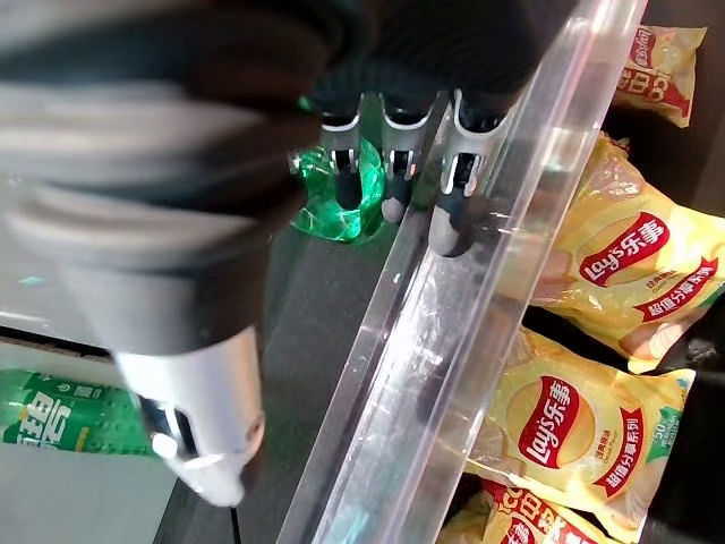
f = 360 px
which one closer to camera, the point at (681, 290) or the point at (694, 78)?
The point at (681, 290).

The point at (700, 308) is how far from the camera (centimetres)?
Approximately 29.6 centimetres.

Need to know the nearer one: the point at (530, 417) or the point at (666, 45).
The point at (530, 417).

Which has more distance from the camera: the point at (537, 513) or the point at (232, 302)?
The point at (537, 513).

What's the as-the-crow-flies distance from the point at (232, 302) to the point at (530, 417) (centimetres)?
Approximately 29.3 centimetres.

